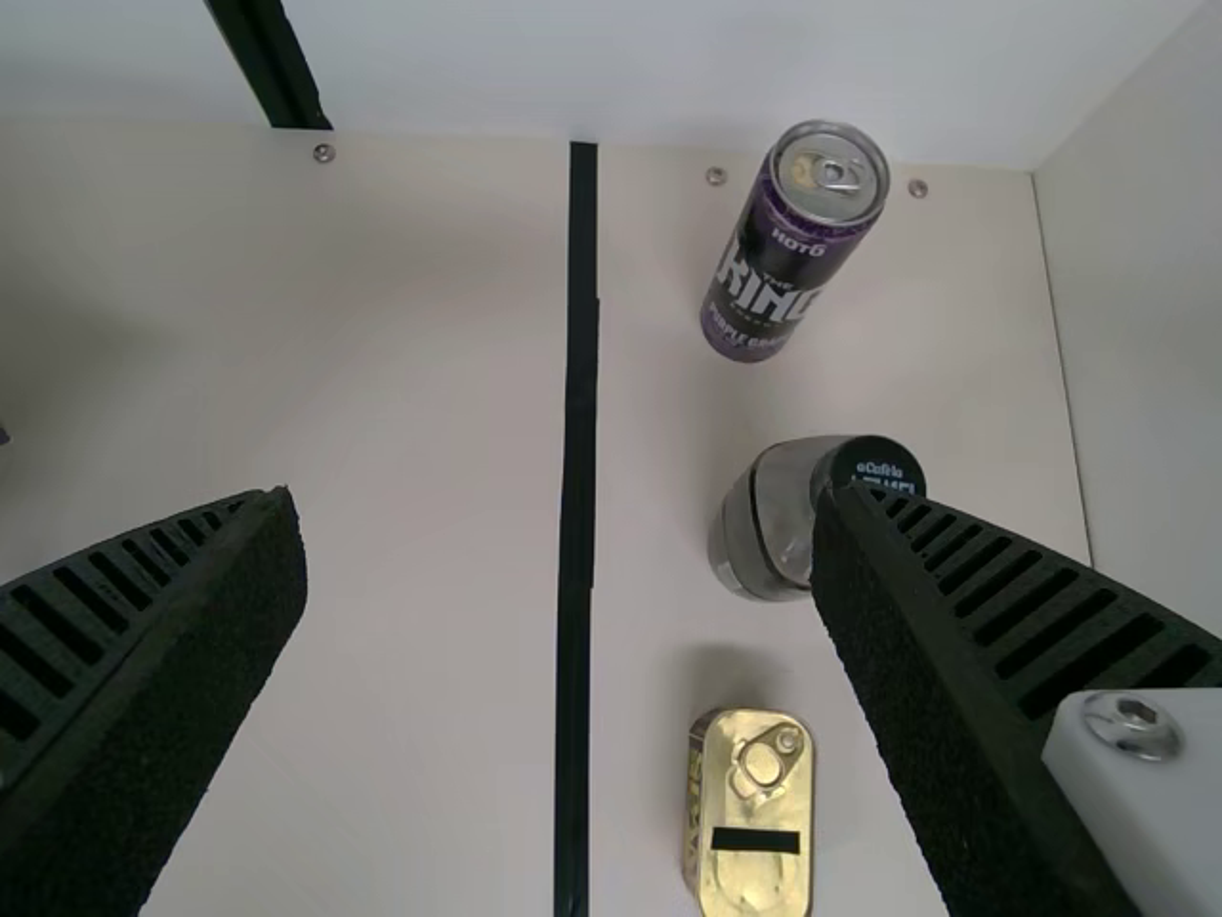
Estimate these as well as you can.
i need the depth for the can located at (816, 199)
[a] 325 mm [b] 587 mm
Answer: a
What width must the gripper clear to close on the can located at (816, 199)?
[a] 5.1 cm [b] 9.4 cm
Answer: a
